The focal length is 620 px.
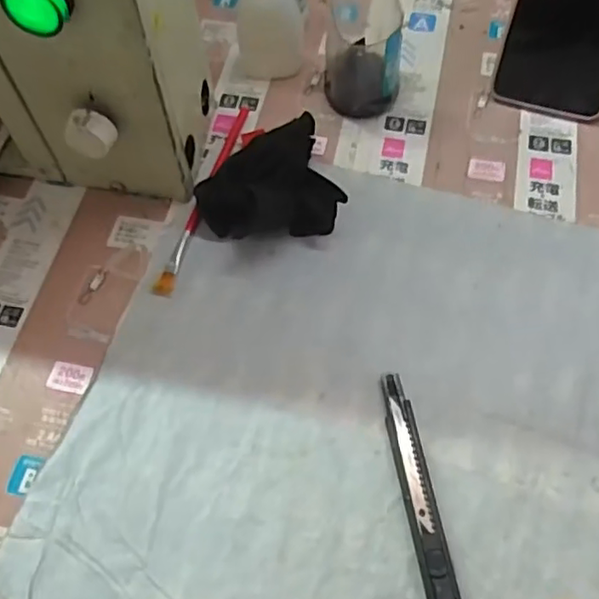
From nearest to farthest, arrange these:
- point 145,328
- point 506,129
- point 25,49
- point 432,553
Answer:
point 432,553, point 25,49, point 145,328, point 506,129

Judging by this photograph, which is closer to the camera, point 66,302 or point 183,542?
point 183,542

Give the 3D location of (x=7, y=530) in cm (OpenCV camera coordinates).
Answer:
(-14.4, 11.4, 30.5)

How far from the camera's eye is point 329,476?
31.1 centimetres

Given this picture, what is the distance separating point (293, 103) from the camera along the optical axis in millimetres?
438

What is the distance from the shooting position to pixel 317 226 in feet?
1.188

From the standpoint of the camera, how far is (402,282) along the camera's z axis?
0.360 metres

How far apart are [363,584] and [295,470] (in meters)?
0.061

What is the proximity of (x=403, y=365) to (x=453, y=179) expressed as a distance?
0.137 metres

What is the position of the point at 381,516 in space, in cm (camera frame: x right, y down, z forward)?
(4.0, 10.6, 30.3)

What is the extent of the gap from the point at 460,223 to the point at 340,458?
16.2 centimetres

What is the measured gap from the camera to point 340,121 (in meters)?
0.427

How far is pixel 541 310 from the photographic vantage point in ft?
1.144

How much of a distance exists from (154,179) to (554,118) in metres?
0.271

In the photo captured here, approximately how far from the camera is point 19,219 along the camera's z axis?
0.395m

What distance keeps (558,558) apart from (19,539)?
0.258 metres

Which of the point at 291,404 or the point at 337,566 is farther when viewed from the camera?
the point at 291,404

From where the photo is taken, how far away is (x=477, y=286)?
1.172 feet

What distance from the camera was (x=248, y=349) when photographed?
34.3 centimetres

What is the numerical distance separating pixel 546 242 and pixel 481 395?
0.362 ft

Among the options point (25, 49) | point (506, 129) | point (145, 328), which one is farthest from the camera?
point (506, 129)

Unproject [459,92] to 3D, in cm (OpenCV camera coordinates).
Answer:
(11.3, -14.6, 43.5)

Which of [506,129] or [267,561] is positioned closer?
[267,561]
